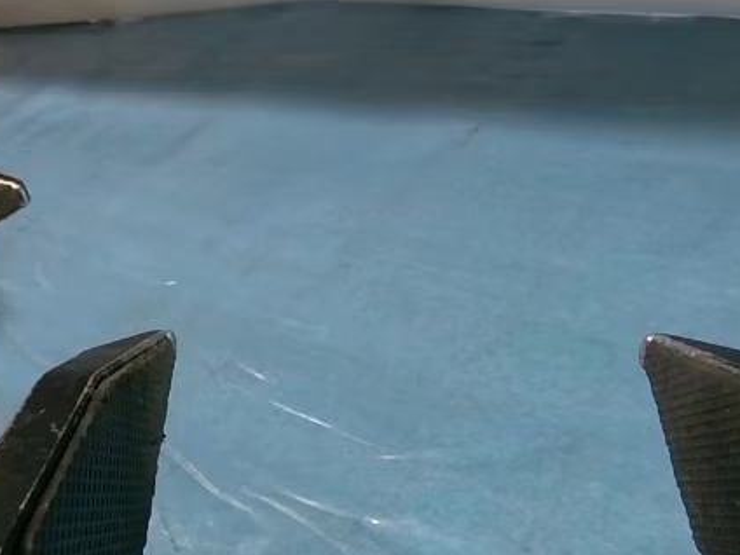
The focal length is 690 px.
How far apart are pixel [543, 543] and pixel [253, 191] in real space, point to point? Around 10.4 in
Which one is farther, camera-wise: pixel [322, 414] or pixel [252, 262]? Pixel [252, 262]
Estimate depth: pixel [431, 463]. Around 8.6 in
What's the depth of pixel [669, 407] in this frame? Around 3.8 in
Given 20 in, is pixel [253, 191] nearer the camera than that? True or false? True
From the camera, how far is pixel [543, 543]? Around 7.4 in
How much distance separates the camera from pixel [215, 421]? Around 9.9 in
How far does pixel [252, 262] sit from pixel [322, 414]? Around 4.6 in
